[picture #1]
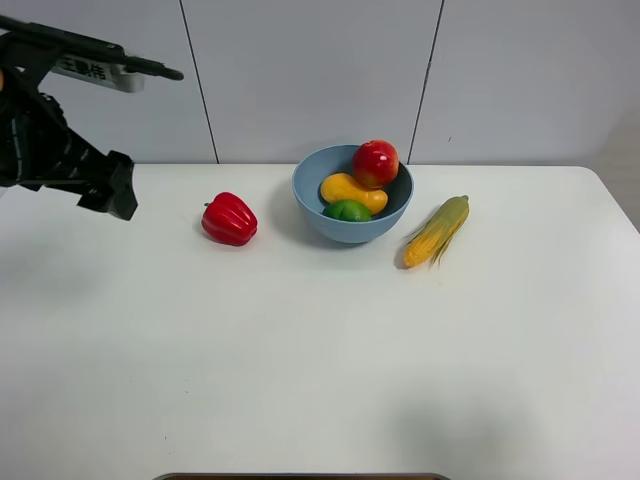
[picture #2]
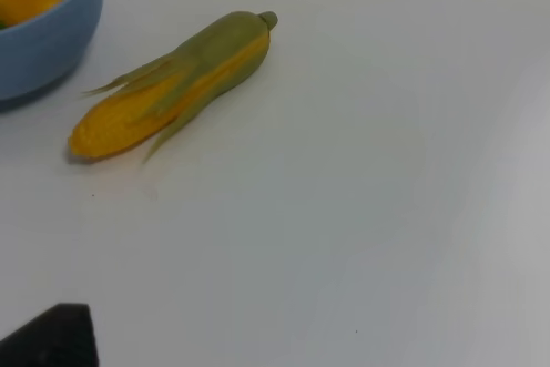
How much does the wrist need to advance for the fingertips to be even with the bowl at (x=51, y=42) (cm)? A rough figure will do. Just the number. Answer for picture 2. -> 38
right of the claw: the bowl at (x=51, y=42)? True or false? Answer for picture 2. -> False.
